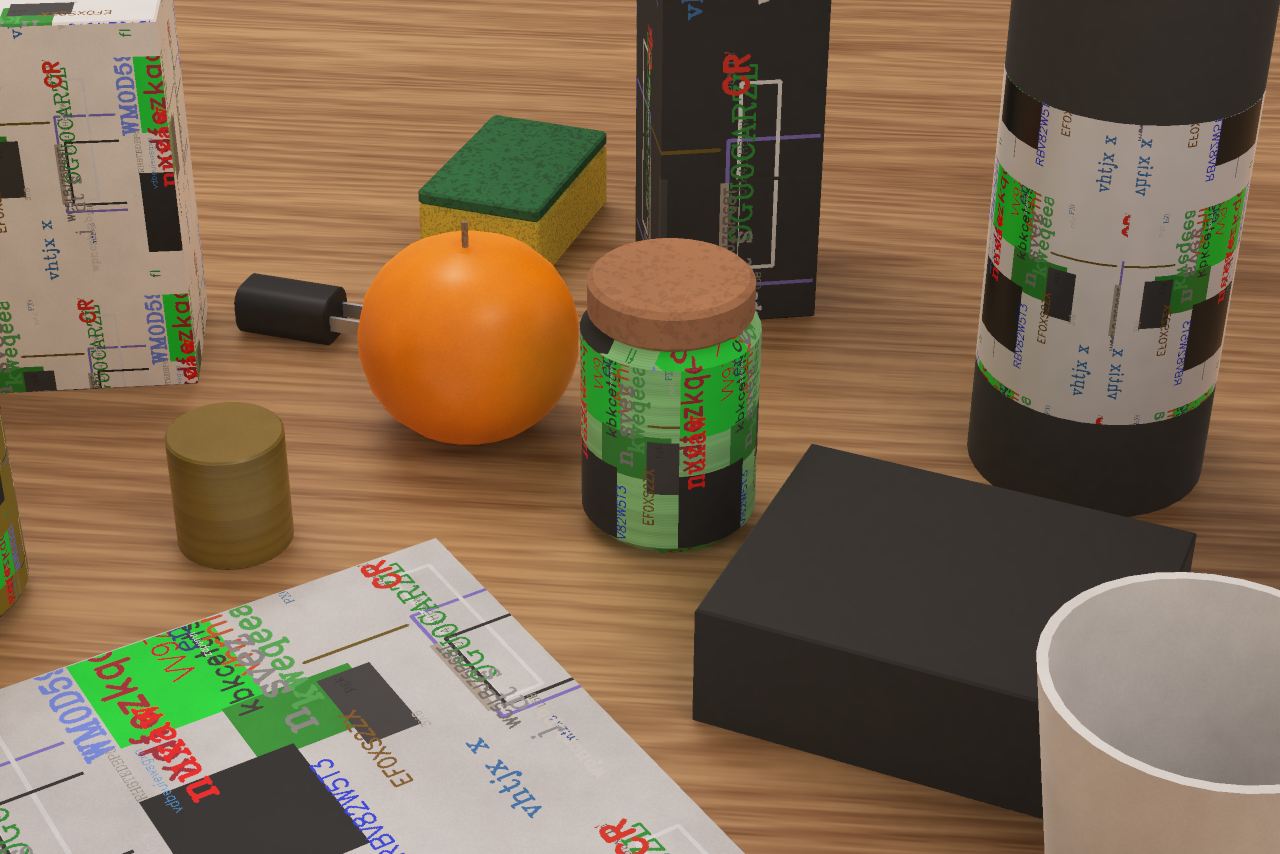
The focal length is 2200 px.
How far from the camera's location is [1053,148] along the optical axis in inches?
28.98

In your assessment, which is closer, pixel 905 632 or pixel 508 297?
pixel 905 632

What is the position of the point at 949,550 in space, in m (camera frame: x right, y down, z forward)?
(0.099, 0.040, 0.706)

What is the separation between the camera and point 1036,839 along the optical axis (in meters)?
0.656

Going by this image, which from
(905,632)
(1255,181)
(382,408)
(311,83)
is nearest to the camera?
(905,632)

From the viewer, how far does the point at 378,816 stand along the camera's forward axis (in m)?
0.663

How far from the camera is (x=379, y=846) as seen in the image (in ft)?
2.139

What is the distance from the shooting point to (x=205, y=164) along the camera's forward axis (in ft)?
3.443

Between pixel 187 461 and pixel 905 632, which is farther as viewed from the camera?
pixel 187 461

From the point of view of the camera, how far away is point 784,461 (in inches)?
32.73

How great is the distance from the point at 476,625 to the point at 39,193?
0.801 feet

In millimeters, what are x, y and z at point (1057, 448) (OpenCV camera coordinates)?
(150, 8, 789)

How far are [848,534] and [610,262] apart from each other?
0.419ft

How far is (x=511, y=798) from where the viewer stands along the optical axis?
0.670 meters

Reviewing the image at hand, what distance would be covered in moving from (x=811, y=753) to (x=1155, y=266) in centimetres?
20.6

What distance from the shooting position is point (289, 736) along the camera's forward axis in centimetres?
69.4

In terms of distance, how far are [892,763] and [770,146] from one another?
0.299 meters
